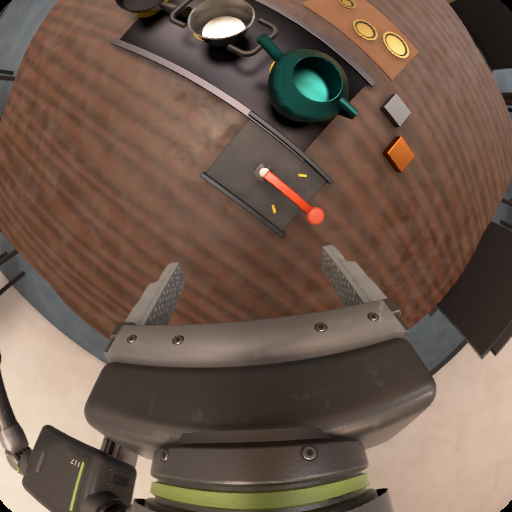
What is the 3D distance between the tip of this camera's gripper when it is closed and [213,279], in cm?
25.7

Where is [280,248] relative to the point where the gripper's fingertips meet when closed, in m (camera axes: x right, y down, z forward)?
(0.048, -0.021, 0.218)

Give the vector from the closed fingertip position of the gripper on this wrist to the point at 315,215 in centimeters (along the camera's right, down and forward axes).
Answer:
(8.2, -6.1, 10.6)

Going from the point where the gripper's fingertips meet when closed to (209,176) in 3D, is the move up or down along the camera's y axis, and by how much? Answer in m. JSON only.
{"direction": "up", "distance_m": 0.130}

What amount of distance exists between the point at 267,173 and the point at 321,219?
93 mm

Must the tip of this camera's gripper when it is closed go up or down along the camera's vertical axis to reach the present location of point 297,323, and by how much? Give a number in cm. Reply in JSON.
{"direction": "down", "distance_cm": 1.6}

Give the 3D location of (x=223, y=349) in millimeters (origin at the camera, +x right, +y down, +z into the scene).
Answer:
(-11, 30, 64)

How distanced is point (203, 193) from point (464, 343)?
3903mm

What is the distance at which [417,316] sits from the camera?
498mm

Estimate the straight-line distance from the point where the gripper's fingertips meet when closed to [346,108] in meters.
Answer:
0.220

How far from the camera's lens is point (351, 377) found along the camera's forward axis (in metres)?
0.048

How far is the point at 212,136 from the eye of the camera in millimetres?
294

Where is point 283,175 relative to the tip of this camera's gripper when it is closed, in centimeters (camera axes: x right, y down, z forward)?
(4.7, -13.4, 15.4)

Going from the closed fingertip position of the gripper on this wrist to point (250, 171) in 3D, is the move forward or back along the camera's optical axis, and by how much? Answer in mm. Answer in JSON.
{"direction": "forward", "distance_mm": 150}

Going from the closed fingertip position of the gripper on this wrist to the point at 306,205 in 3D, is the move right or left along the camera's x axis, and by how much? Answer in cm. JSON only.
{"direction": "right", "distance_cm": 7.2}

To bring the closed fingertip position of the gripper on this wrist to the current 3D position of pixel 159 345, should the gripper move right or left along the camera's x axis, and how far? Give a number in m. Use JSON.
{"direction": "left", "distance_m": 0.031}

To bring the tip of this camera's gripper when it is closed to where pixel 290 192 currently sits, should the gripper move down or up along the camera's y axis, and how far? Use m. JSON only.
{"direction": "up", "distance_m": 0.091}

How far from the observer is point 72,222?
33.7 centimetres

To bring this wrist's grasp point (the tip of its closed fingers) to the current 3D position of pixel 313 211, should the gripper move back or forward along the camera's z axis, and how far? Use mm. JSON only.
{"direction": "forward", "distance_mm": 104}
